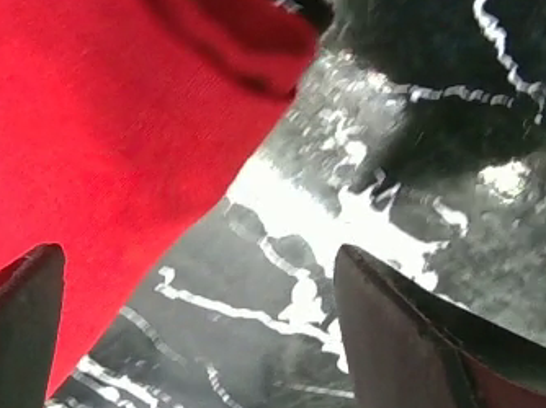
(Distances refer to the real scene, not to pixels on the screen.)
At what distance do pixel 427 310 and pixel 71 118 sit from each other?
0.343 ft

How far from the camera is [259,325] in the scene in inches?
7.89

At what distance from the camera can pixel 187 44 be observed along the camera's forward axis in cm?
14.0

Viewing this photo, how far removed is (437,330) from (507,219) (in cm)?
6.2

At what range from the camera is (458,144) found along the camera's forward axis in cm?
14.2

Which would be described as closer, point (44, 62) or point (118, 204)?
point (44, 62)

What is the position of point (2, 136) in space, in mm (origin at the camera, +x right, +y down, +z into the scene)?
(-77, -19, 175)

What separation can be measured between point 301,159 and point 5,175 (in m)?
0.092

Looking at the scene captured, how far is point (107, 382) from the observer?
251mm

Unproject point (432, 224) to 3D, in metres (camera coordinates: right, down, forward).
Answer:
(0.037, 0.005, 0.157)

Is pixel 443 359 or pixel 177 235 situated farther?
pixel 177 235

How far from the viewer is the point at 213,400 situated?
235mm

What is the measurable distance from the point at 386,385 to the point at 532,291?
0.216 ft

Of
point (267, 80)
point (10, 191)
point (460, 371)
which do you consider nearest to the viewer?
point (460, 371)

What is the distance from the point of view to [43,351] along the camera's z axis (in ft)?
0.419

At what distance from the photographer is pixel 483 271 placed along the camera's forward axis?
162mm

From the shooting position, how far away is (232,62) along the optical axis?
14.0 cm

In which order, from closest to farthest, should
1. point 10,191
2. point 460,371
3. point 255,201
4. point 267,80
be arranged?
point 460,371, point 267,80, point 255,201, point 10,191

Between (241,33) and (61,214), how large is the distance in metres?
0.087

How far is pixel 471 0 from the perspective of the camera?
0.122m

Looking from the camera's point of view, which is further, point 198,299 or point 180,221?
point 198,299

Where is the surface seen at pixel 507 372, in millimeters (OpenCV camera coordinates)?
(28, 20, 81)

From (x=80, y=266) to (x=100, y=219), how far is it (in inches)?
0.98
